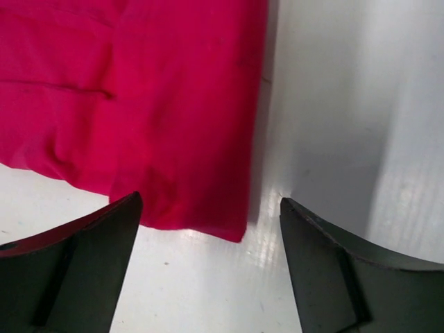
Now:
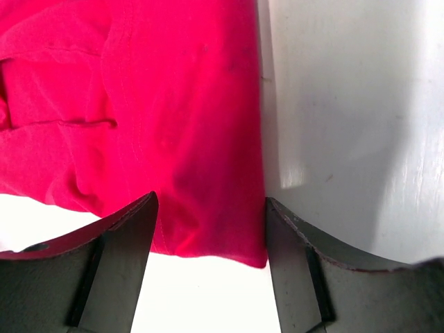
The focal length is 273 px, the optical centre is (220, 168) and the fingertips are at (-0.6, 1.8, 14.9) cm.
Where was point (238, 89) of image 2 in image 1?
[243, 84]
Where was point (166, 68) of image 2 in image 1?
[179, 53]
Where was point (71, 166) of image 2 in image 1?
[52, 130]
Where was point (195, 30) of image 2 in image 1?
[214, 25]
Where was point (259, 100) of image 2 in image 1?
[257, 98]
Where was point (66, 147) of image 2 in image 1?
[50, 110]
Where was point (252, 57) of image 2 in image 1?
[259, 58]
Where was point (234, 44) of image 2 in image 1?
[247, 44]
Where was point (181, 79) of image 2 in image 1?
[191, 65]
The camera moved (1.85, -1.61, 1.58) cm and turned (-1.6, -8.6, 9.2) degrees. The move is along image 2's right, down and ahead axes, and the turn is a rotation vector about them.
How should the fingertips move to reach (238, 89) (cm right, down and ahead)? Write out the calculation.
Same point in image 1: (243, 84)
Lens distortion: small
Without the rotation = (243, 84) rotated by (1.6, 8.6, -9.2) degrees = (270, 68)
Disparity in x = 270 - 238 = 32 px
Pixels from centre = 270 - 220 = 50 px
Depth = (focal length * move right - pixels from centre * move ahead) / disparity = (273 * 1.85 - 50 * 1.58) / 32 = (505.05 - 79) / 32 = 426.05 / 32 = 13.3 cm
Right of the camera = (x - centre x) * depth / focal length = (238 - 220) * 13.3 / 273 = 0.9 cm
Down from the camera = (y - centre y) * depth / focal length = (89 - 168) * 13.3 / 273 = -3.8 cm
From the fingertips = (right, down, depth) - fingertips = (0.9, -3.8, 13.3) - (-0.6, 1.8, 14.9) = (1.5, -5.6, -1.6) cm
Between the fingers? no
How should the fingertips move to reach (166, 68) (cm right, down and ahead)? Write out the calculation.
Same point in image 1: (179, 53)
Lens distortion: small
Without the rotation = (179, 53) rotated by (1.6, 8.6, -9.2) degrees = (202, 51)
Disparity in x = 202 - 166 = 36 px
Pixels from centre = 202 - 220 = -18 px
Depth = (focal length * move right - pixels from centre * move ahead) / disparity = (273 * 1.85 - (-18) * 1.58) / 36 = (505.05 - (-28.44)) / 36 = 533.49 / 36 = 14.8 cm
Right of the camera = (x - centre x) * depth / focal length = (166 - 220) * 14.8 / 273 = -2.9 cm
Down from the camera = (y - centre y) * depth / focal length = (68 - 168) * 14.8 / 273 = -5.4 cm
From the fingertips = (right, down, depth) - fingertips = (-2.9, -5.4, 14.8) - (-0.6, 1.8, 14.9) = (-2.3, -7.2, -0.1) cm
Between the fingers? no
